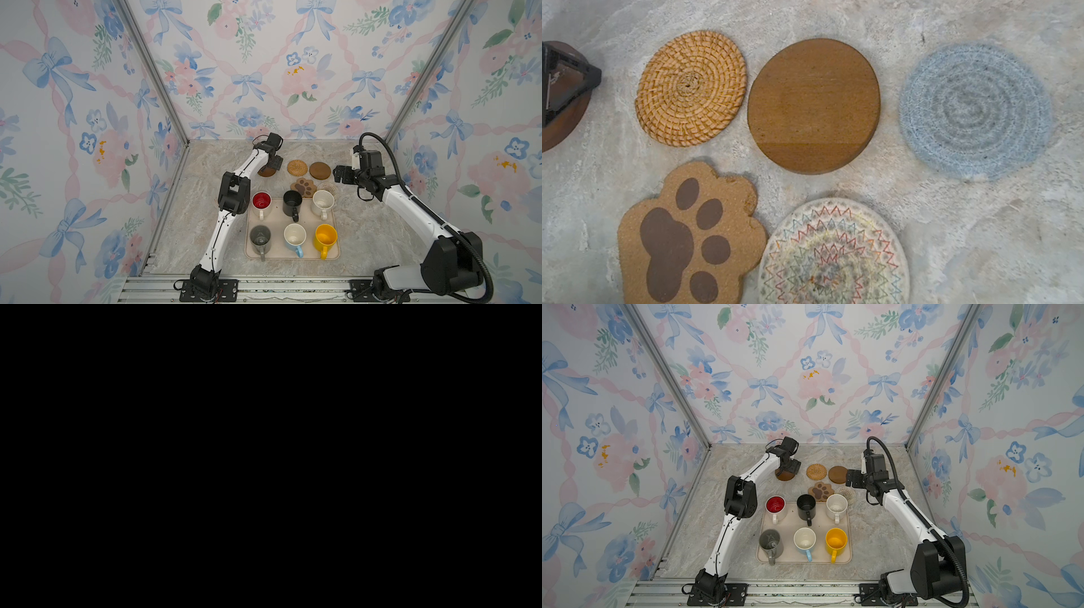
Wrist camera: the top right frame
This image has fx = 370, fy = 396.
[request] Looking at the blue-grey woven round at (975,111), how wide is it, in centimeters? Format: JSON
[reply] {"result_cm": 10.8}
